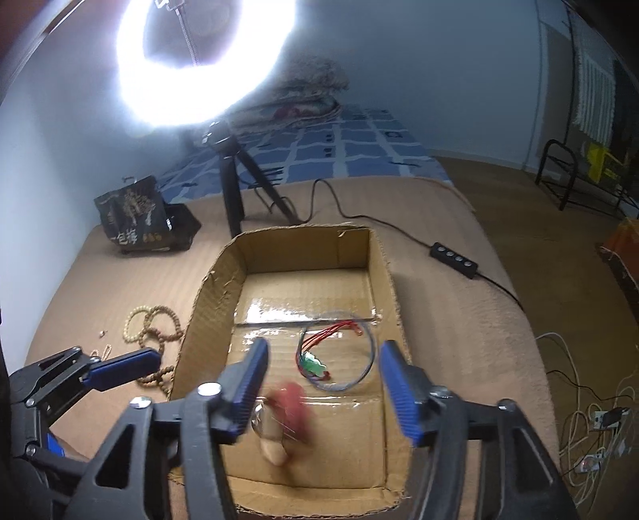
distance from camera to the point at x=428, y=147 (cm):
137
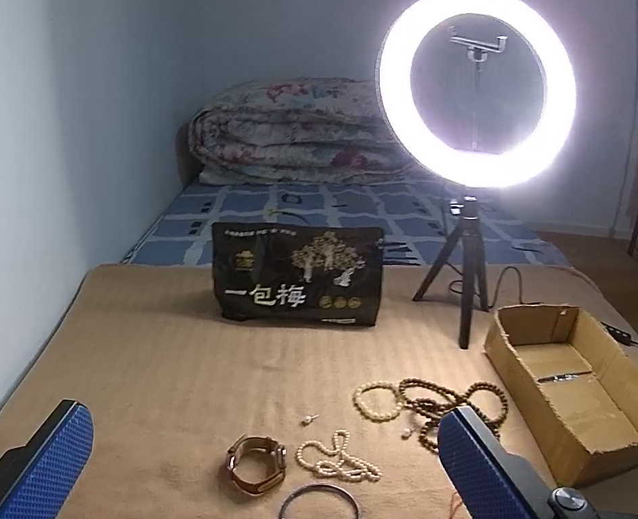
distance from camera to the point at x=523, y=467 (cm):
8
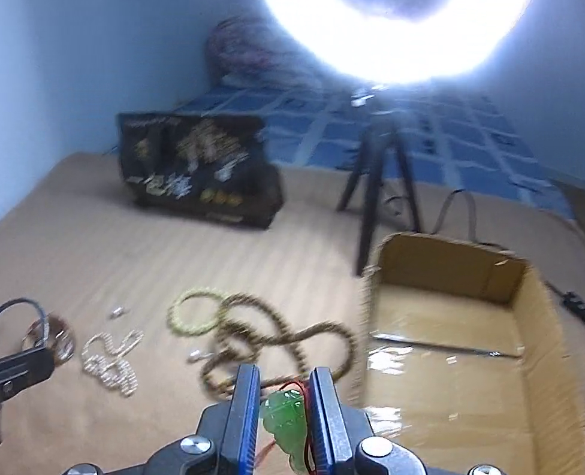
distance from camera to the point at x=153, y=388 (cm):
28
